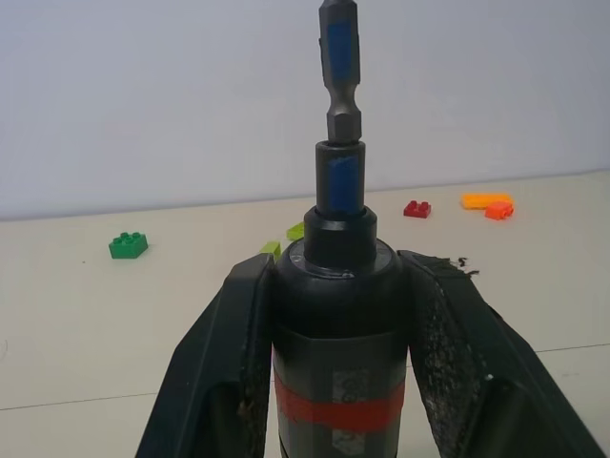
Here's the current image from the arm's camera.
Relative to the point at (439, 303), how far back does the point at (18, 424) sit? The point at (18, 424) is farther by 19.0 centimeters.
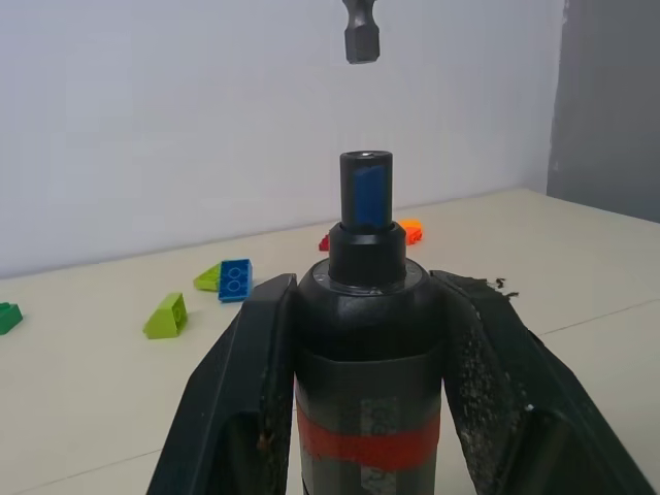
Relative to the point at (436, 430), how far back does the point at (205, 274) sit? The point at (205, 274) is farther by 41.2 centimeters.
